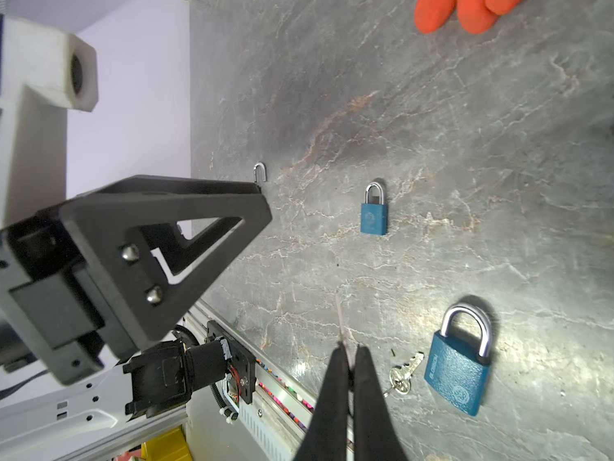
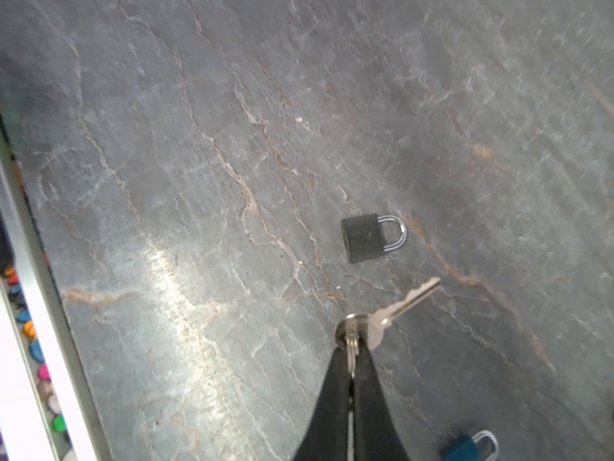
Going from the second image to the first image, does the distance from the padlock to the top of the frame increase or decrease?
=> Increase.
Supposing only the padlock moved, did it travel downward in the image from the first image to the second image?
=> No.
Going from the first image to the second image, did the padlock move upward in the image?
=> Yes.
